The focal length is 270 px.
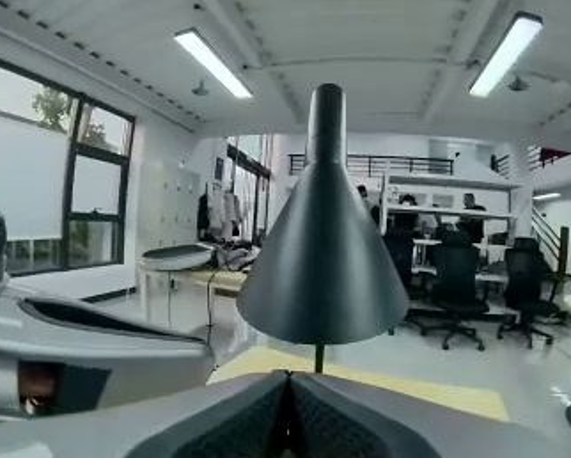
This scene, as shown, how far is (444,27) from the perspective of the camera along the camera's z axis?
301.6cm

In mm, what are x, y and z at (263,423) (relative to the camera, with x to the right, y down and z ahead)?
(-8, 70, 83)

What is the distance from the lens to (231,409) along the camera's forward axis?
72mm

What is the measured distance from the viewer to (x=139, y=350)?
8.6cm

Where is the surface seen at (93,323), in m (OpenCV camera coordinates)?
(-0.101, 0.049, 0.119)

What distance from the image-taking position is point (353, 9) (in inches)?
116.39

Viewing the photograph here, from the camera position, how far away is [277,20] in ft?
10.621

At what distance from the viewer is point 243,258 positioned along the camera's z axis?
8.065 feet

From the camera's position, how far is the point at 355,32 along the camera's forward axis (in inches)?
133.40

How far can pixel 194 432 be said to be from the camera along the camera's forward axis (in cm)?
5.9

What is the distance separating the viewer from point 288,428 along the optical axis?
9.3 centimetres

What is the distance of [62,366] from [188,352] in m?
0.052

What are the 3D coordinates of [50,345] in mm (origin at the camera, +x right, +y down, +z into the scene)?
(-73, 35, 63)
